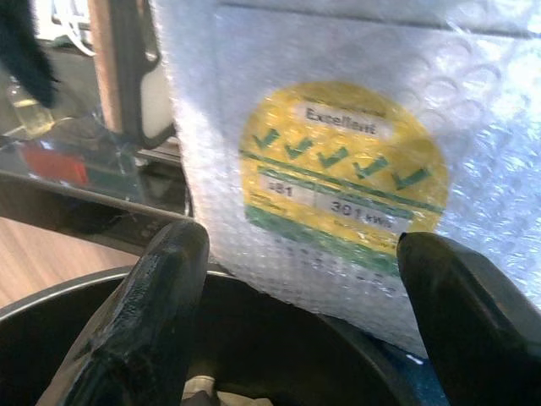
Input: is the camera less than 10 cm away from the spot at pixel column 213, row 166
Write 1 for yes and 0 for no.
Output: 0
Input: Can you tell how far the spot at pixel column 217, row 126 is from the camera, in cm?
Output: 14.9
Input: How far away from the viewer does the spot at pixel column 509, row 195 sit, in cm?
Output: 11.0
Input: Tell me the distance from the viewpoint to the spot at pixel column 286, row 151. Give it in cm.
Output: 13.8
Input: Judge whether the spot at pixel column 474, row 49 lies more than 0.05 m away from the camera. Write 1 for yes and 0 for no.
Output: 1
